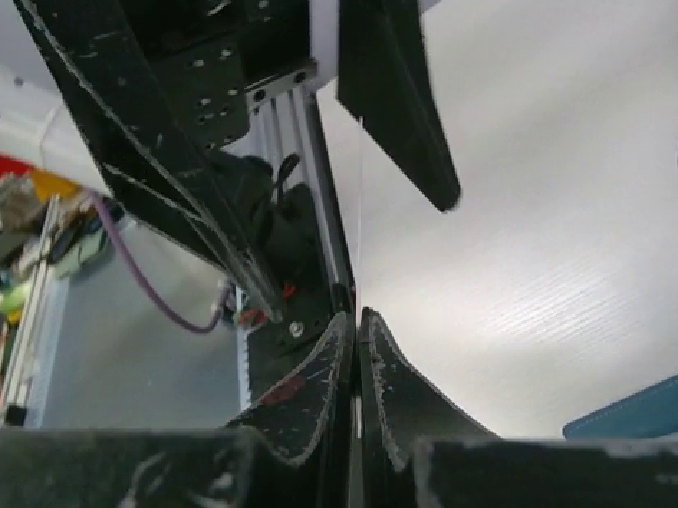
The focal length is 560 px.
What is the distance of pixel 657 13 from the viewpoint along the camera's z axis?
453 millimetres

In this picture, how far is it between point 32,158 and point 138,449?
19.37 inches

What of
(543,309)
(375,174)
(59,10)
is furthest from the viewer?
(375,174)

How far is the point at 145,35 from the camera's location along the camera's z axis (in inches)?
7.25

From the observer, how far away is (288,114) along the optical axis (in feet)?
2.428

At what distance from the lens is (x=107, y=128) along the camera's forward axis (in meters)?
0.183

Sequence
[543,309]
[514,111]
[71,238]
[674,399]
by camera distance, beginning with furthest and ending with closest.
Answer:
[71,238], [514,111], [543,309], [674,399]

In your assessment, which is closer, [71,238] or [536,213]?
[536,213]

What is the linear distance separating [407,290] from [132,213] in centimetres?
30.7

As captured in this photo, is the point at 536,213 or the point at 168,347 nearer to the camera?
the point at 536,213

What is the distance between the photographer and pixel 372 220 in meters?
0.550

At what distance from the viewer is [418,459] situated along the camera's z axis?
0.112ft

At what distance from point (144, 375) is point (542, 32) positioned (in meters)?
0.562

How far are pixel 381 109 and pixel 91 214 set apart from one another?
812 mm

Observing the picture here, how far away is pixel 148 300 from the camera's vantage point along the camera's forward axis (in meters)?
0.731

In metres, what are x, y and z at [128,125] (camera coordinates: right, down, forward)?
(-0.058, -0.036, 0.159)

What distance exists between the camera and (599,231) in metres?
0.396

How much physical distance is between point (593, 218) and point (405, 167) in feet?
0.794

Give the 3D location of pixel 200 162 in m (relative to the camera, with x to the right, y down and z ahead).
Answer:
(-0.041, -0.027, 0.170)

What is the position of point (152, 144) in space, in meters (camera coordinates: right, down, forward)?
(-0.053, -0.031, 0.163)

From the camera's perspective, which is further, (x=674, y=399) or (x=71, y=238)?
(x=71, y=238)

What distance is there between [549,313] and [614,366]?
59 mm

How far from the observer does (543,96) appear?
0.489 m
